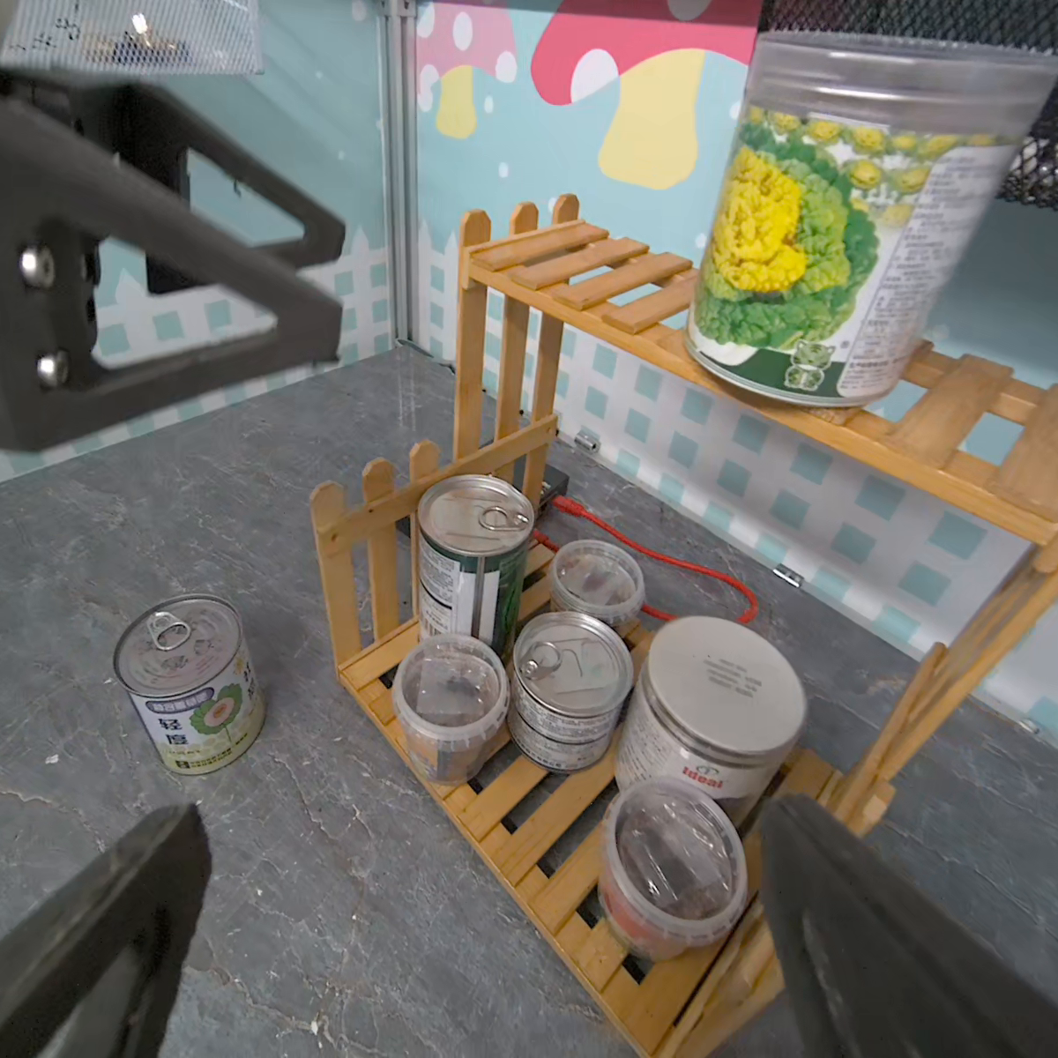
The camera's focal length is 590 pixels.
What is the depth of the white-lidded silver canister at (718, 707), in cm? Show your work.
Actual size ~ 9.1 cm
Opposite edges: (695, 787), (742, 626)
Apparent size = sqrt((742 - 695)**2 + (787 - 626)**2) = 168 px
Depth = focal length * actual size / apparent size = 590 * 9.1 / 168 = 32.0 cm
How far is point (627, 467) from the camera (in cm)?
71.4
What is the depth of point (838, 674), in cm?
48.9
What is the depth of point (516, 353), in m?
0.408
